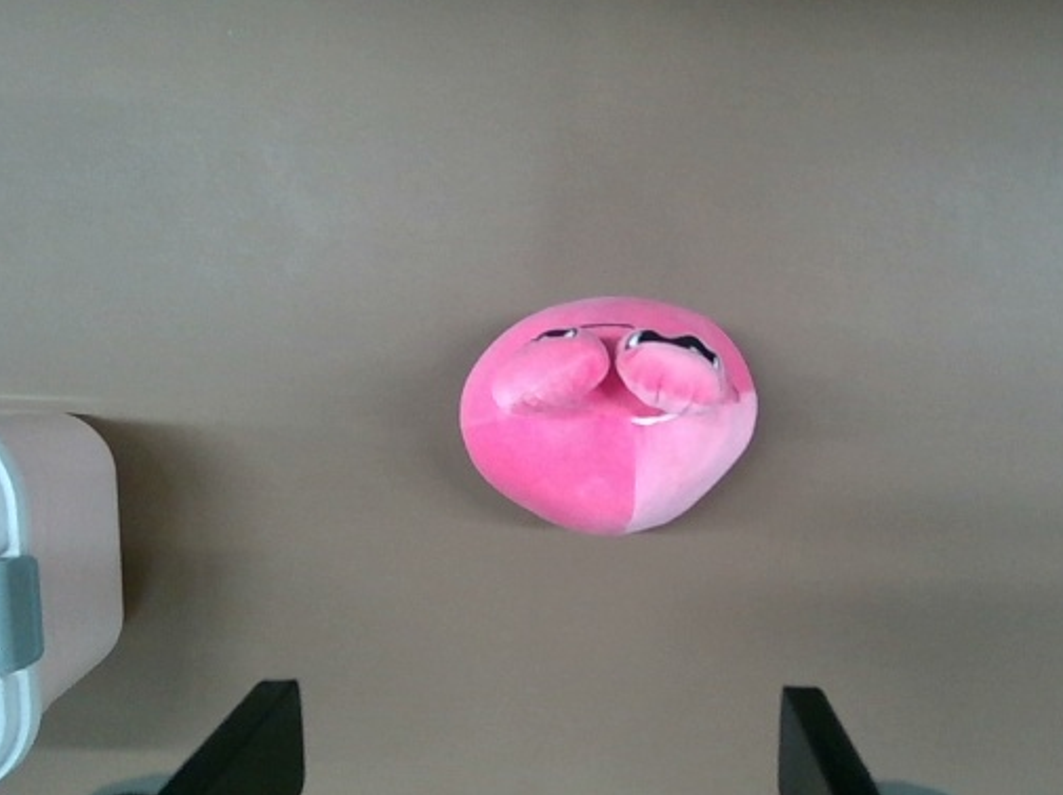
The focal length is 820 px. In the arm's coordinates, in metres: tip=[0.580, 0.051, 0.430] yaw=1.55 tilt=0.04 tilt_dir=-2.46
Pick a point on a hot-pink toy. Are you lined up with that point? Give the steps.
Hot-pink toy: pixel (609, 406)
Where the gripper would land: (591, 474)
Gap right in the picture: about 0.010 m
Gap up in the picture: about 0.039 m
Picture right, in the arm's axes = (cos(yaw), sin(yaw)) = (cos(1.55), sin(1.55)) = (0.021, 1.000)
Picture up, in the arm's axes = (-sin(yaw), cos(yaw)) = (-1.000, 0.021)
Move = gap right * picture right + gap up * picture up = 0.010 * (0.021, 1.000) + 0.039 * (-1.000, 0.021) = (-0.039, 0.011) m
New position = tip + move = (0.580, 0.051) + (-0.039, 0.011) = (0.541, 0.062) m
Distance to move = sqrt((-0.039)^2 + 0.011^2) = 0.041 m
Lined up (within 0.02 m)? 0.041 >= 0.02, so no
